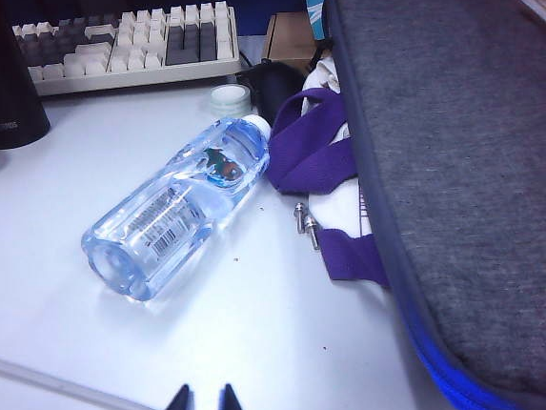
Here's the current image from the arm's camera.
Looking at this frame, should the TCP go left to align with the purple-and-white cloth at (317, 159)? (Y/N)
N
How far past the fingertips, in the pointing direction, is the grey bag at (451, 179)? (Unit: inches) Roughly is fine.
~6 inches
Estimate the left/right move needed to align the gripper with the grey bag at (451, 179). (Unit: inches) Roughly is fine.
right 5 inches
Teleop check — nudging the hand 4 inches forward, would it still be short of the purple-and-white cloth at (317, 159)? (Y/N)
Y
